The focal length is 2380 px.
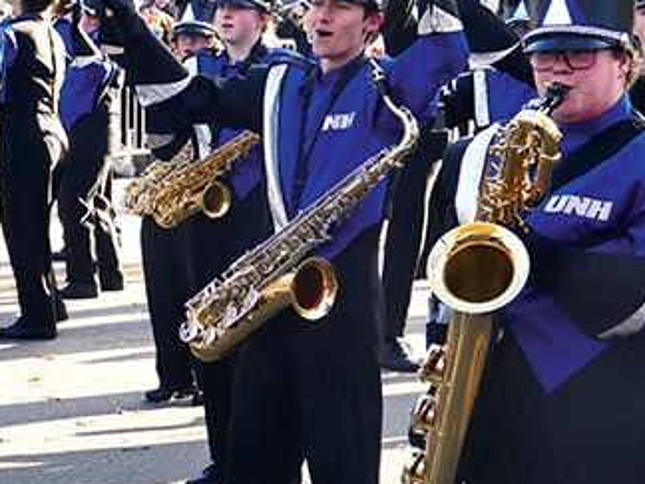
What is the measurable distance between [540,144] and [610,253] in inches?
11.1

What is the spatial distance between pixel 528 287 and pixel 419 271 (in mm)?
10691

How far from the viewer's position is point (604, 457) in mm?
5205

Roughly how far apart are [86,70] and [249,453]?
28.9 feet

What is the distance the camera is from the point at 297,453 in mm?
7130

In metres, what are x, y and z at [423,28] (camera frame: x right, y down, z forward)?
(0.31, -0.66, 7.36)

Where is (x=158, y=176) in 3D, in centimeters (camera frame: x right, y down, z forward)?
(-77, -31, 1116)

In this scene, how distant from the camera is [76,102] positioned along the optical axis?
15528 millimetres

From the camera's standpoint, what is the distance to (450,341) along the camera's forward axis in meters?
5.26

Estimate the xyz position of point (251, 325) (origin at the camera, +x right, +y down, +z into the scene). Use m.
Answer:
(-0.21, 0.25, 7.17)

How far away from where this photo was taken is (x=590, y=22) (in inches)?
217

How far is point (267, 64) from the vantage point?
25.2 ft

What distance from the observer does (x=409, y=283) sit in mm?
13588

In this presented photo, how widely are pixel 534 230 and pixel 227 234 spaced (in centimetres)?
488

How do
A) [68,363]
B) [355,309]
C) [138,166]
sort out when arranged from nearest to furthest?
[355,309] < [68,363] < [138,166]

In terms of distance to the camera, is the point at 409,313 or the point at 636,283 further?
the point at 409,313

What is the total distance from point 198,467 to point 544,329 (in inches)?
207

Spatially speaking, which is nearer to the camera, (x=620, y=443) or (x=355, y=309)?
(x=620, y=443)

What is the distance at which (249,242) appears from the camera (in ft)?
32.5

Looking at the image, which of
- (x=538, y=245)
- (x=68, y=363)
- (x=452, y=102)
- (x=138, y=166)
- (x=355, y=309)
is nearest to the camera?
(x=538, y=245)

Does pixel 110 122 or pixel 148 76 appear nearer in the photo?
pixel 148 76

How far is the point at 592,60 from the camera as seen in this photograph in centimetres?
552

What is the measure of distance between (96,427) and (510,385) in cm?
620
